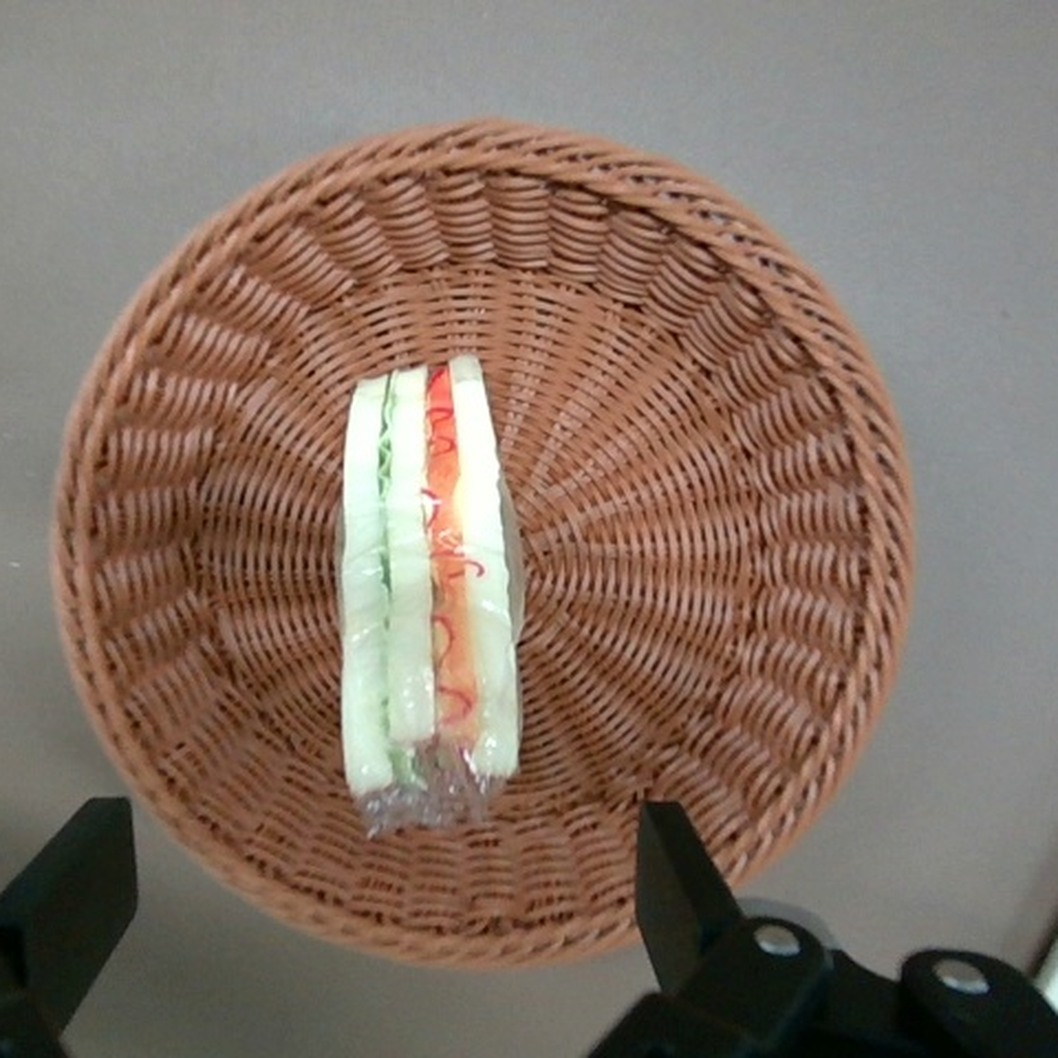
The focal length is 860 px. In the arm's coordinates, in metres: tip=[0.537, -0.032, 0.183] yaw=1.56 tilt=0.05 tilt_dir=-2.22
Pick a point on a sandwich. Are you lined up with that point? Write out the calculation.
Sandwich: at (430, 591)
Where the gripper would land: (418, 703)
Error right in the picture: about 0.003 m
Error up in the picture: about 0.027 m
Picture right, in the arm's axes = (cos(yaw), sin(yaw)) = (cos(1.56), sin(1.56)) = (0.011, 1.000)
Picture up, in the arm's axes = (-sin(yaw), cos(yaw)) = (-1.000, 0.011)
Move = error right * picture right + error up * picture up = 0.003 * (0.011, 1.000) + 0.027 * (-1.000, 0.011) = (-0.027, 0.003) m
Target = tip + move = (0.537, -0.032) + (-0.027, 0.003) = (0.510, -0.029) m
Distance to move = sqrt((-0.027)^2 + 0.003^2) = 0.027 m
Lined up (within 0.02 m)? 0.027 >= 0.02, so no
